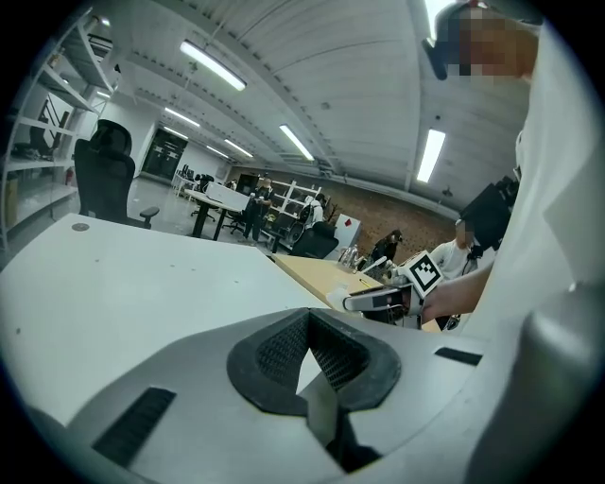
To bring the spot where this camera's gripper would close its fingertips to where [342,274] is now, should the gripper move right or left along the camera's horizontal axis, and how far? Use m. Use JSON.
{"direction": "right", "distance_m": 0.260}

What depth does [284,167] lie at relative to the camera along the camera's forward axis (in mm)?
4784

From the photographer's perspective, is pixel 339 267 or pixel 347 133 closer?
pixel 339 267

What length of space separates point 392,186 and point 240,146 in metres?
5.124

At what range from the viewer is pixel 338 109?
5.911 feet

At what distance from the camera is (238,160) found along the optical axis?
16.696ft

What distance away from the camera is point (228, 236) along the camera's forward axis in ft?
9.540

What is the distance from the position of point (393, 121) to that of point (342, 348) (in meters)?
2.659

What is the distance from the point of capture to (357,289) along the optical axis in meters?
0.781

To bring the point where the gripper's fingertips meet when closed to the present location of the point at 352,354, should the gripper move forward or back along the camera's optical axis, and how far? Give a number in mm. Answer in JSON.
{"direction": "back", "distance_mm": 46}

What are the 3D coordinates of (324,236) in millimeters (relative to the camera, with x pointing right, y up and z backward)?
(244, 41, -1761)

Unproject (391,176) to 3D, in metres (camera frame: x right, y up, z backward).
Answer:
(2.108, 1.555, -3.001)

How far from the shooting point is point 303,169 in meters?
4.434

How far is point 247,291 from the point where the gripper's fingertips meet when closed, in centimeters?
30.7

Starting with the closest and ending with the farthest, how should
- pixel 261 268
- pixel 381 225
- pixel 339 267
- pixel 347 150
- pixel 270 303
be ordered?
pixel 270 303 < pixel 261 268 < pixel 339 267 < pixel 347 150 < pixel 381 225

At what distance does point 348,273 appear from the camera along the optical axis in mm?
1084

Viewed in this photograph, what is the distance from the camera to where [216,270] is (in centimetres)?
37.4

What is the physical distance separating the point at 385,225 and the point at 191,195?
13.115ft

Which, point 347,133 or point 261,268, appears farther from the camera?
point 347,133

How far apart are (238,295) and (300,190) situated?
4138mm

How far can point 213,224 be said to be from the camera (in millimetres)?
3258

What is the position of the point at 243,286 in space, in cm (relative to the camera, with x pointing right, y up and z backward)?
(-17.1, -13.1, -37.0)

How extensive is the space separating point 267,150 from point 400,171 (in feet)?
13.914

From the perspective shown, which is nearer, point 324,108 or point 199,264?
point 199,264

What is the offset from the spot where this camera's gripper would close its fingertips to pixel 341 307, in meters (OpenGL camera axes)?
(0.063, -0.079, -0.149)

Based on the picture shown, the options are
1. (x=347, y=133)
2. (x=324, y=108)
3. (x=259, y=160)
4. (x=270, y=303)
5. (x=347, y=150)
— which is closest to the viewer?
(x=270, y=303)

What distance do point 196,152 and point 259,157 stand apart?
8.723 feet
